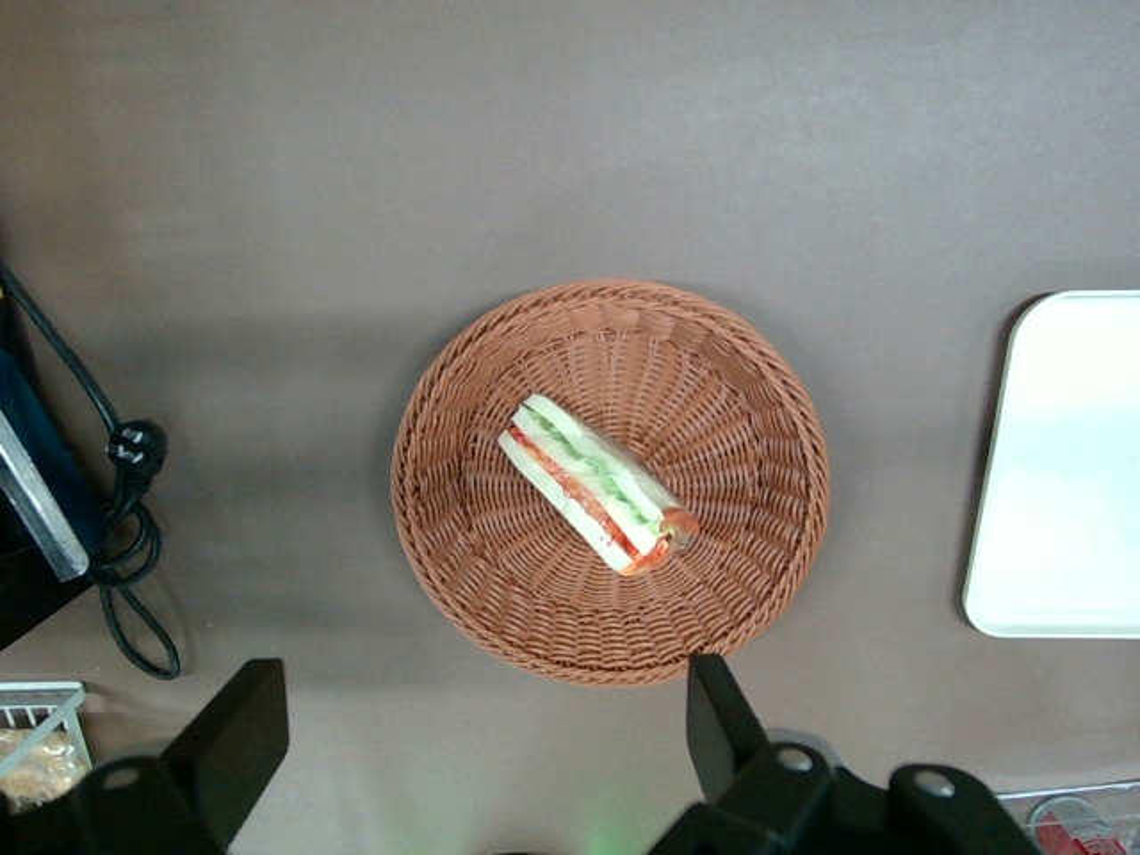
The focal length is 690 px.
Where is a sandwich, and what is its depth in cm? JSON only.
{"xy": [599, 485], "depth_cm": 41.6}
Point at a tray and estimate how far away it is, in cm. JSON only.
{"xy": [1060, 481], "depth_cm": 49.9}
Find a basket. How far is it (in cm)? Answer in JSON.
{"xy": [464, 588], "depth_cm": 50.5}
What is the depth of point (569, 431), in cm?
44.7
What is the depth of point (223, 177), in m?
0.462
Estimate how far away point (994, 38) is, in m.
0.416
